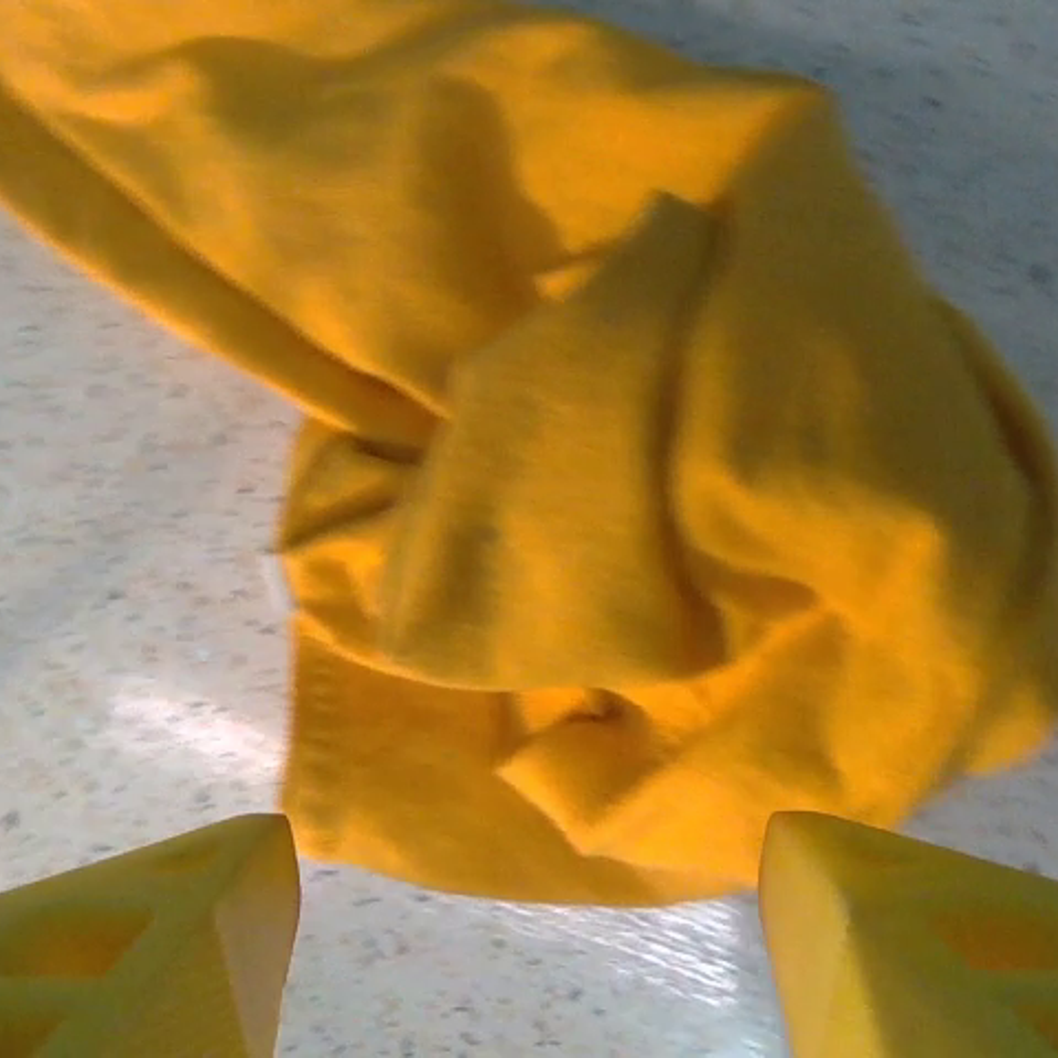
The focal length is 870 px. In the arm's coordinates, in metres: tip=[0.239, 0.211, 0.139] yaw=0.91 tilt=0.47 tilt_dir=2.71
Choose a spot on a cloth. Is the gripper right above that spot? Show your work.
Cloth: at (675, 530)
Where the gripper would land: (575, 694)
Gap right in the picture ≈ 0.018 m
Gap up in the picture ≈ 0.036 m
Picture right, in the arm's axes = (cos(yaw), sin(yaw)) = (cos(0.91), sin(0.91)) = (0.614, 0.790)
Picture up, in the arm's axes = (-sin(yaw), cos(yaw)) = (-0.790, 0.614)
Move = gap right · picture right + gap up · picture up = 0.018 · (0.614, 0.790) + 0.036 · (-0.790, 0.614) = (-0.017, 0.036) m
Goal = tip + move = (0.239, 0.211) + (-0.017, 0.036) = (0.222, 0.247) m
Length of the move = √((-0.017)² + 0.036²) = 0.040 m
Lined up (within 0.02 m)? 0.040 ≥ 0.02, so no
